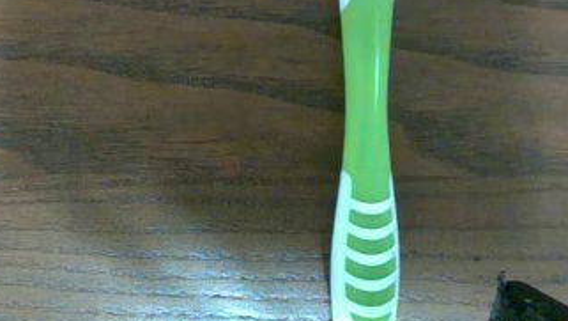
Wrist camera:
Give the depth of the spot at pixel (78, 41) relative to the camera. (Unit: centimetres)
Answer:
12
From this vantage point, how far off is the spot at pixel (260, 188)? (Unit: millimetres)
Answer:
122
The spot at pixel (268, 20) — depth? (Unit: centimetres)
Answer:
12
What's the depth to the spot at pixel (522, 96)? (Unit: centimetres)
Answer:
12
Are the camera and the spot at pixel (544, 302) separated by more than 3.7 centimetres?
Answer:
yes
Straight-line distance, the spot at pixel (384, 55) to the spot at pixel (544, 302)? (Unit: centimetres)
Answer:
5
